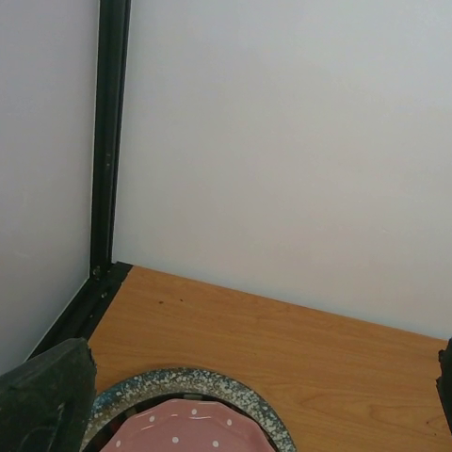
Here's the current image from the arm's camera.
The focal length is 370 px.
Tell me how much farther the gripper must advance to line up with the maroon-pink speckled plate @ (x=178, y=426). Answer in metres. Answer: Approx. 0.203 metres
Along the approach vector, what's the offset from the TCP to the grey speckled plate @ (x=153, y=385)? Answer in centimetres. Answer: Approx. 26.5 centimetres
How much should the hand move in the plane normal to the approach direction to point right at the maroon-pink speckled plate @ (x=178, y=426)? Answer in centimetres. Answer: Left: 9.4 centimetres; down: 29.9 centimetres
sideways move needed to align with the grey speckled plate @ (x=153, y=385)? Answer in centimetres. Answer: Left: 14.0 centimetres
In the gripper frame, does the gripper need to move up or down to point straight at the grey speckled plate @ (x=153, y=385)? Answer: Down
